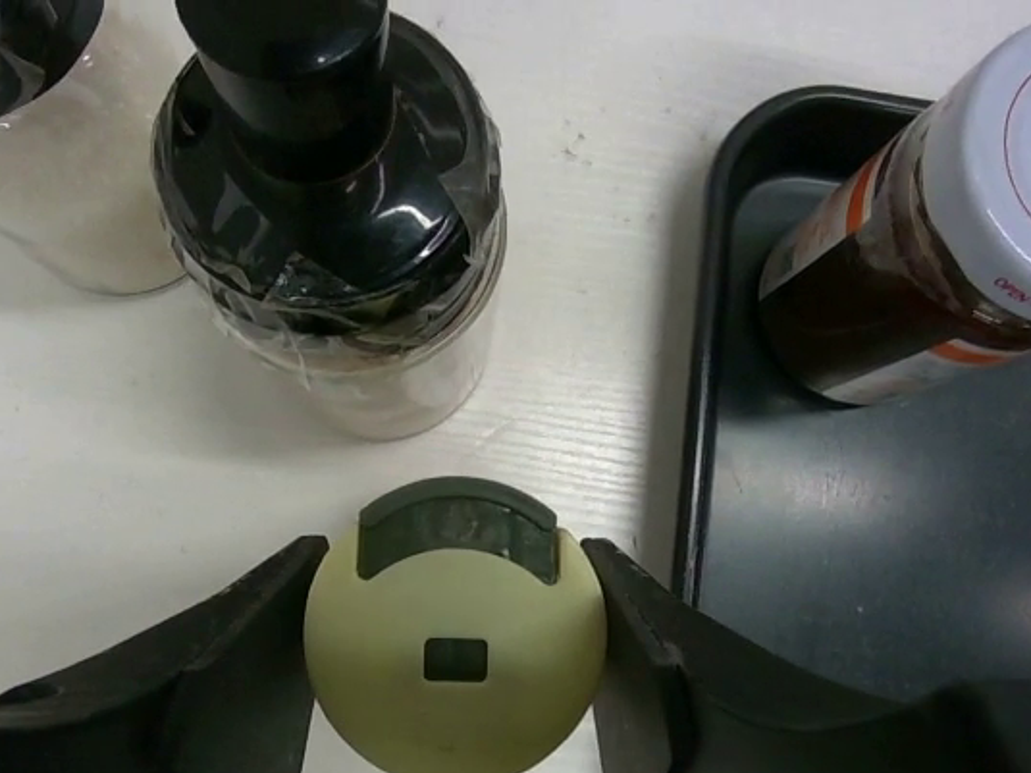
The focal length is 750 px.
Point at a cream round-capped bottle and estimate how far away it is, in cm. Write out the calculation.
Location: (455, 677)
Edge pixels: (347, 741), (560, 528)
Apparent size = sqrt((560 - 347)^2 + (741 - 528)^2) = 301 px
Real size: about 4.7 cm
Distance = focal length * real size / apparent size = 750 * 4.7 / 301 = 11.7 cm
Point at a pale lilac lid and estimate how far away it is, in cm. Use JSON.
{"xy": [956, 232], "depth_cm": 14.5}
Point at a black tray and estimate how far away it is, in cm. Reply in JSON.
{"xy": [879, 559], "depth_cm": 23.0}
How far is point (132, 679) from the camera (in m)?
0.080
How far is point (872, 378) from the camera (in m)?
0.202
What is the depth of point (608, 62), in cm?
24.0
